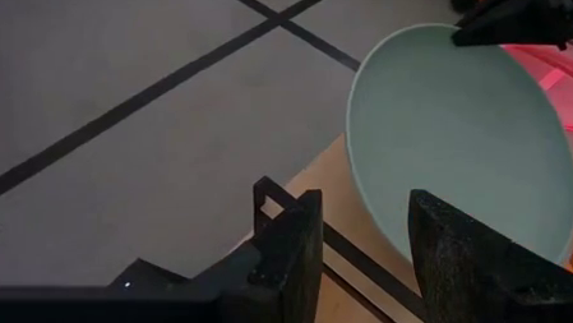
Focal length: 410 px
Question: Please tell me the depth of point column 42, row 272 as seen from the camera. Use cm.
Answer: It's roughly 131.8 centimeters from the lens.

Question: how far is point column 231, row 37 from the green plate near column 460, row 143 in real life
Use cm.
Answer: It comes to 184.6 centimeters.

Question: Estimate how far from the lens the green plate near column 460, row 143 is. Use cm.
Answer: Around 32.3 centimeters.

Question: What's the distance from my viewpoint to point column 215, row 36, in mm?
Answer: Point column 215, row 36 sits about 2024 millimeters away.

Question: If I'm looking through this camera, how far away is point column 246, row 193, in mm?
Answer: I'd say 1513 millimeters.

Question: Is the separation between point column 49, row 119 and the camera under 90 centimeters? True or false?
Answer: false

